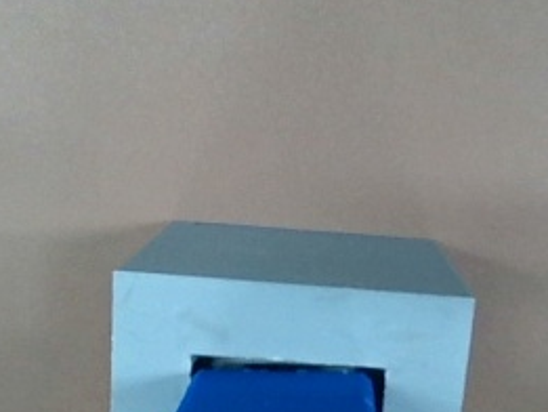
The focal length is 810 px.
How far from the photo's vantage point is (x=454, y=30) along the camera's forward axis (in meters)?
0.268

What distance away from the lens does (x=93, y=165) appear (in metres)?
0.279

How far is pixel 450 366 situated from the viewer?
202 mm

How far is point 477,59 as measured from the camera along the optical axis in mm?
269

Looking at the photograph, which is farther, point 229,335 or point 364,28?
point 364,28

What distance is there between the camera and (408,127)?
27.3cm

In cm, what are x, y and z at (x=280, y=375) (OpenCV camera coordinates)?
(0.2, 4.2, 20.1)

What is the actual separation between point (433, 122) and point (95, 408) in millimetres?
156

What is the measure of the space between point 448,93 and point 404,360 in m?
0.106

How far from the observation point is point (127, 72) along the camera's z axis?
0.274m

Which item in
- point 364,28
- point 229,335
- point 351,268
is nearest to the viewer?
point 229,335

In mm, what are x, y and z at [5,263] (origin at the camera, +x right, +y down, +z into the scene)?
(-93, 20, 285)

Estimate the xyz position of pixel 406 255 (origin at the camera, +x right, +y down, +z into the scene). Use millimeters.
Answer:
(41, 15, 247)

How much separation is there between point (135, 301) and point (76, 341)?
0.316 ft

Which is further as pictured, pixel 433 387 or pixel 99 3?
pixel 99 3

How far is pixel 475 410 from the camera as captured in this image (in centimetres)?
28.5

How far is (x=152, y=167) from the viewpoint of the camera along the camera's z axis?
278 mm

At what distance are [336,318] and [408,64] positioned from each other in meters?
0.106

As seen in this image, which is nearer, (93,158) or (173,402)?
(173,402)

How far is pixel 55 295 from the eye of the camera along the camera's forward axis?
11.25 inches

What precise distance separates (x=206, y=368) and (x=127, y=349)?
2.0 centimetres

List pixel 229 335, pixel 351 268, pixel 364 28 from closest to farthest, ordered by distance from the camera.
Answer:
pixel 229 335
pixel 351 268
pixel 364 28

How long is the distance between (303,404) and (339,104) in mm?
121
